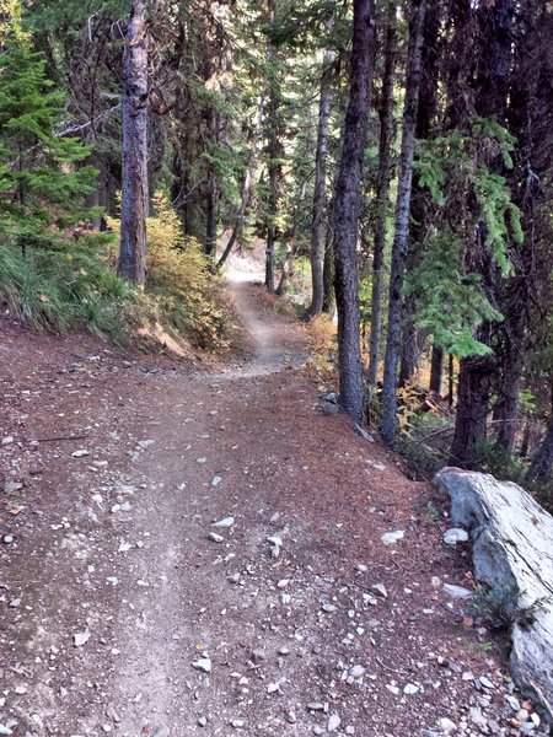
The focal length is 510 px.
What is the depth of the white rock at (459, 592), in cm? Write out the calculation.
Opposite edges: (442, 588), (473, 596)
Real span ≈ 24.2 cm
Span in pixels = √((473 − 442)² + (596 − 588)²) = 32 px
Distance = focal length × real span ÷ span in pixels = 510 × 24.2 ÷ 32 = 385.7 cm
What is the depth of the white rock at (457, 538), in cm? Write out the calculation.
Opposite edges: (443, 537), (468, 537)
Real span ≈ 22.1 cm
Span in pixels = 468 − 443 = 25 px
Distance = focal length × real span ÷ span in pixels = 510 × 22.1 ÷ 25 = 450.8 cm
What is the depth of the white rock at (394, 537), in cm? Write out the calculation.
Opposite edges: (380, 539), (404, 535)
Real span ≈ 21.2 cm
Span in pixels = √((404 − 380)² + (539 − 535)²) = 24 px
Distance = focal length × real span ÷ span in pixels = 510 × 21.2 ÷ 24 = 450.5 cm
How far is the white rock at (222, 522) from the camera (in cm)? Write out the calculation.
Opposite edges: (212, 525), (234, 522)
Real span ≈ 19.9 cm
Span in pixels = √((234 − 212)² + (525 − 522)²) = 22 px
Distance = focal length × real span ÷ span in pixels = 510 × 19.9 ÷ 22 = 461.3 cm
